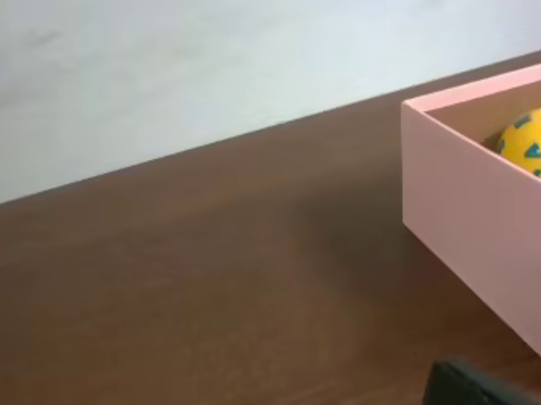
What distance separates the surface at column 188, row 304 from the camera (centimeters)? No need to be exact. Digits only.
38

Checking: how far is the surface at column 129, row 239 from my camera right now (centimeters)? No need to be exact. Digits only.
48

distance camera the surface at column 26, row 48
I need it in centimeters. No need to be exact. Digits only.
52

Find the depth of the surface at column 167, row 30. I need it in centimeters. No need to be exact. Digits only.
56

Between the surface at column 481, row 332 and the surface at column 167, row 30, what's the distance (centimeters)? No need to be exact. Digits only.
43

